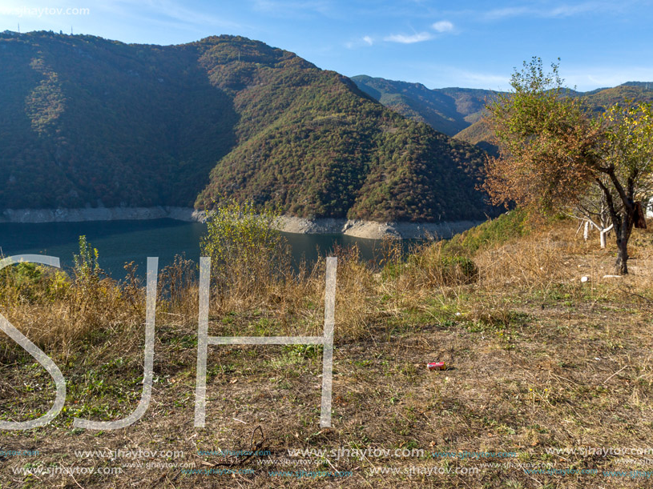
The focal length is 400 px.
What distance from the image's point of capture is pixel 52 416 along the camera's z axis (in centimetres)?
304

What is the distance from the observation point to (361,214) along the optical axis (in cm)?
6853

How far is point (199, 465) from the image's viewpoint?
2505mm

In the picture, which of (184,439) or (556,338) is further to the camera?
(556,338)

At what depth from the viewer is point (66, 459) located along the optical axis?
257cm

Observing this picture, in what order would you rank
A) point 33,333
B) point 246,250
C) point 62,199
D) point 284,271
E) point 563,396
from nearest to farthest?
point 563,396 < point 33,333 < point 284,271 < point 246,250 < point 62,199

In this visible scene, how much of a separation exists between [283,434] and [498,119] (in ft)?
27.5

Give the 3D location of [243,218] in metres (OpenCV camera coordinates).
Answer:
(-3.12, -1.00, 15.34)

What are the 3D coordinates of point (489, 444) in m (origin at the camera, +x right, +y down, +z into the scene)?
(1.09, 1.34, 2.64)

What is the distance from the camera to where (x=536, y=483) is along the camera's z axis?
2287mm

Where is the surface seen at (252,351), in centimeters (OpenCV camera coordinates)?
(-77, 113, 424)

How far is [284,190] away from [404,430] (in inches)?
3082

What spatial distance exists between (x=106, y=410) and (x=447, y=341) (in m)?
3.34

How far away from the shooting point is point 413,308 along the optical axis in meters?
5.54

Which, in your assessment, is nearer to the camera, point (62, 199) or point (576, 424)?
point (576, 424)

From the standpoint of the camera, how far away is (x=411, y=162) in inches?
3044

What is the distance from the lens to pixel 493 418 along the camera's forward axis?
295cm

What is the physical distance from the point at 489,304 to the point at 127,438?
4478mm

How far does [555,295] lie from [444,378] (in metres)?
3.53

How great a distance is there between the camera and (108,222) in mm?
81336

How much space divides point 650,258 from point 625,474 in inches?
345

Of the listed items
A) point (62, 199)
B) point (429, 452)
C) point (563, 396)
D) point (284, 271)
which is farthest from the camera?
point (62, 199)
